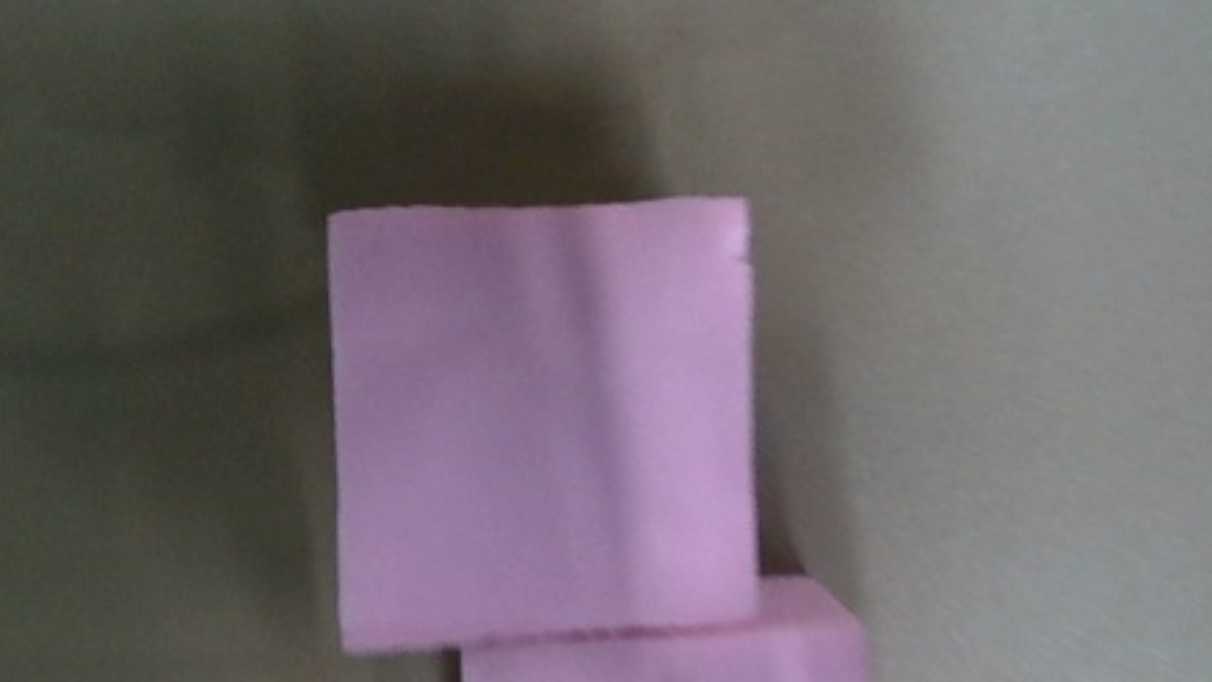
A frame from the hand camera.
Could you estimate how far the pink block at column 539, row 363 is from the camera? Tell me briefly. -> The depth of the pink block at column 539, row 363 is 15.3 cm.
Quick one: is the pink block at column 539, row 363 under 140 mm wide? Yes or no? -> Yes
